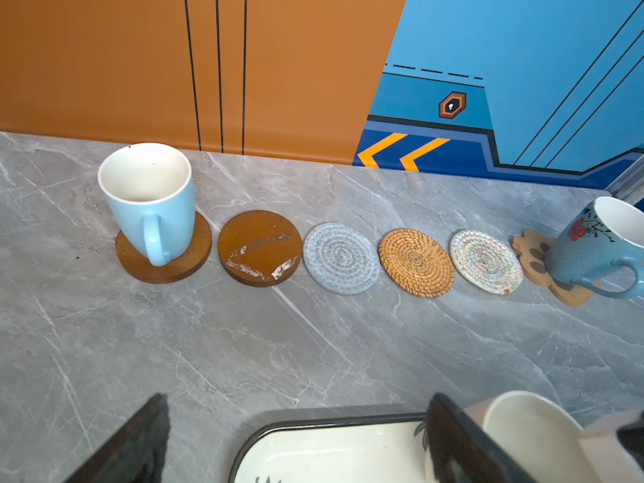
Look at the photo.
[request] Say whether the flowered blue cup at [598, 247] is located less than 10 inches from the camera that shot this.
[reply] no
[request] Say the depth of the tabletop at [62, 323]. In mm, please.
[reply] ~294 millimeters
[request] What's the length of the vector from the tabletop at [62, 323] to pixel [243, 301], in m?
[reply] ~0.18 meters
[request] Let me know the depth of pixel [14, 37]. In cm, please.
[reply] ~36 centimeters
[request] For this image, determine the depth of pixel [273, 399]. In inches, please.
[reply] ~12 inches
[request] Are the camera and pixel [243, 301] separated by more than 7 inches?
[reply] yes
